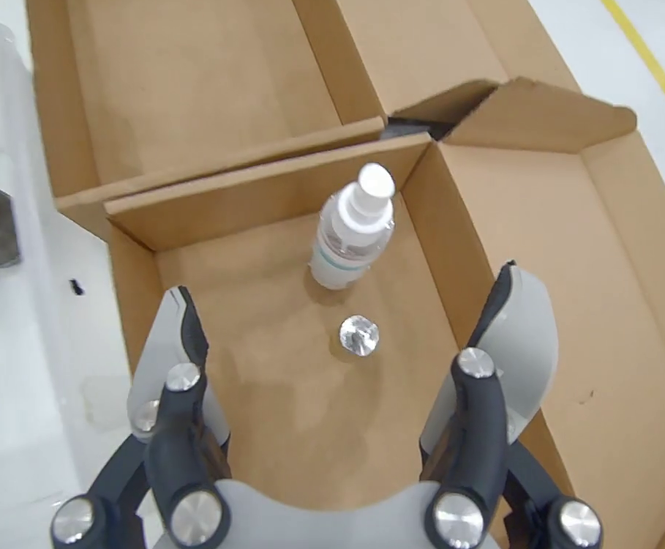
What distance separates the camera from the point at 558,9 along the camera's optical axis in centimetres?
124.4

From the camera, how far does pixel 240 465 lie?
0.771 ft

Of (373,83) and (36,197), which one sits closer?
(36,197)

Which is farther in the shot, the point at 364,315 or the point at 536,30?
the point at 536,30

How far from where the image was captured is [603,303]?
10.47 inches

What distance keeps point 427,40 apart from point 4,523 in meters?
0.484

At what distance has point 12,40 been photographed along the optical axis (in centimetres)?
19.4

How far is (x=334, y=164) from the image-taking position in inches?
8.87

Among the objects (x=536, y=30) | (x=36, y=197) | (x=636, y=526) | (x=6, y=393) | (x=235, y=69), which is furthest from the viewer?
(x=536, y=30)

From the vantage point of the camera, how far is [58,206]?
0.200m

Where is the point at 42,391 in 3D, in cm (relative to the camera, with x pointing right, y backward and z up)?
(-20.4, -24.0, -8.2)

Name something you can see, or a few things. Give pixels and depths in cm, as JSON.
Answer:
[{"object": "upright white bottle", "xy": [353, 236], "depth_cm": 16.6}]

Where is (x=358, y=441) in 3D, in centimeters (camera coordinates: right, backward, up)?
(1.7, -24.7, -12.0)

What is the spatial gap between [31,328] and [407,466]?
288 millimetres

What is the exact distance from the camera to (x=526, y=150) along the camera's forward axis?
0.283 meters

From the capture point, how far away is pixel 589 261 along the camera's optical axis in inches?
10.83

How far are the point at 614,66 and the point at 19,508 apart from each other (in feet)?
6.135

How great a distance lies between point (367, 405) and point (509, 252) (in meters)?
0.147
